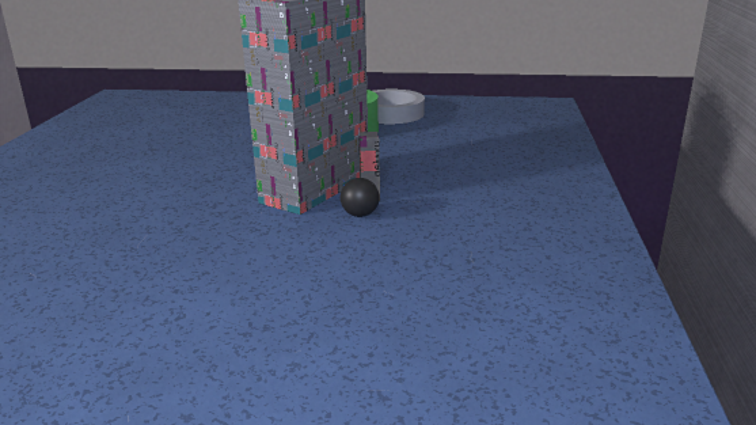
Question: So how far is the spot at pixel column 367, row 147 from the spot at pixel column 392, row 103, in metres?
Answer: 0.366 meters

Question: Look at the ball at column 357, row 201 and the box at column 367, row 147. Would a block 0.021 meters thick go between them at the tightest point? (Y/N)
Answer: N

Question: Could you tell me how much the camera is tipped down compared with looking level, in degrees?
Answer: 25 deg

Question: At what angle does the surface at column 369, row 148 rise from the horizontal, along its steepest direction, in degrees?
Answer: 90 deg

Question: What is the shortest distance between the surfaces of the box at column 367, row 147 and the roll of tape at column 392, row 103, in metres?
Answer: 0.252 meters

